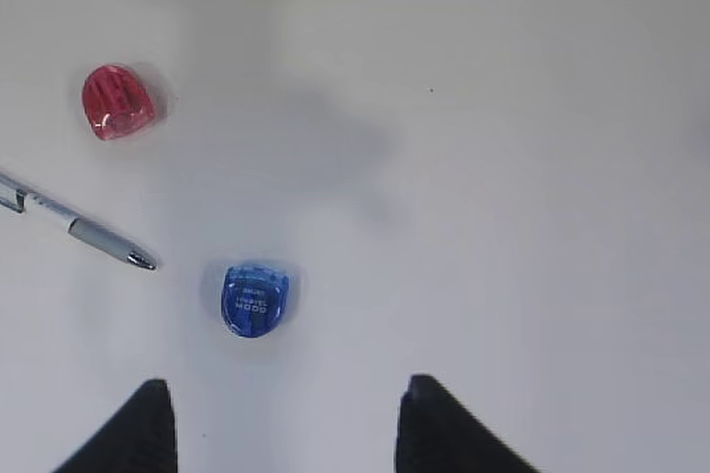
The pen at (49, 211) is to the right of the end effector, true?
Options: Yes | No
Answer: No
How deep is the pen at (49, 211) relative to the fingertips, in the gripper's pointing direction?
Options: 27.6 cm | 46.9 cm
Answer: 27.6 cm
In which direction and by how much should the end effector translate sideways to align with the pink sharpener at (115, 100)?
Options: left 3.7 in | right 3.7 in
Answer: left 3.7 in
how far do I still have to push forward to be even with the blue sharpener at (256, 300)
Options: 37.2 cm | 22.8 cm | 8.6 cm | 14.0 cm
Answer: 22.8 cm
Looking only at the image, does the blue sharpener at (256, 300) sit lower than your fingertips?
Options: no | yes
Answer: no
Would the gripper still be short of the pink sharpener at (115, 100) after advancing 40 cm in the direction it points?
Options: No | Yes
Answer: No
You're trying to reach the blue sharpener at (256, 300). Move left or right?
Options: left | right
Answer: left
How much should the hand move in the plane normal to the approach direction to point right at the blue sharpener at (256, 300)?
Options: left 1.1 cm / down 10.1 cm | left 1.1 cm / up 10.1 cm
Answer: left 1.1 cm / down 10.1 cm
